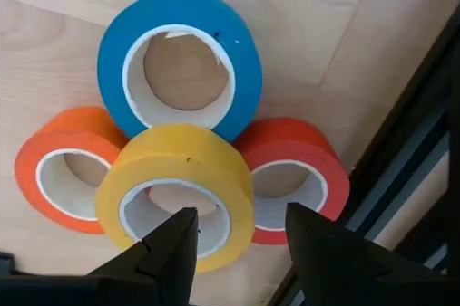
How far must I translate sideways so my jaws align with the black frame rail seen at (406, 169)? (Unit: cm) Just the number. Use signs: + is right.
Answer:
7.5
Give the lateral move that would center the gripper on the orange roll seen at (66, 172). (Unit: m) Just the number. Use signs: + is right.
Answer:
-0.088
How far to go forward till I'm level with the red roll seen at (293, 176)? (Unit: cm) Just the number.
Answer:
4.8
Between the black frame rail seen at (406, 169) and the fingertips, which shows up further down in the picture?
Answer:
the fingertips
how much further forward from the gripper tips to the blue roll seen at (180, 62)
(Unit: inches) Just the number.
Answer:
1.5
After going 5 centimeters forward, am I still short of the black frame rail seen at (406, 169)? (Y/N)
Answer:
N
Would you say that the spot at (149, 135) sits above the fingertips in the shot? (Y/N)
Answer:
Y
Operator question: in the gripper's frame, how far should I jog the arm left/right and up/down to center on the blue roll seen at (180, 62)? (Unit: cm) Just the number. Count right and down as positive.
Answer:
(-2.4, -5.3)
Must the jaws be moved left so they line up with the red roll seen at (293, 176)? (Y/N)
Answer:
N
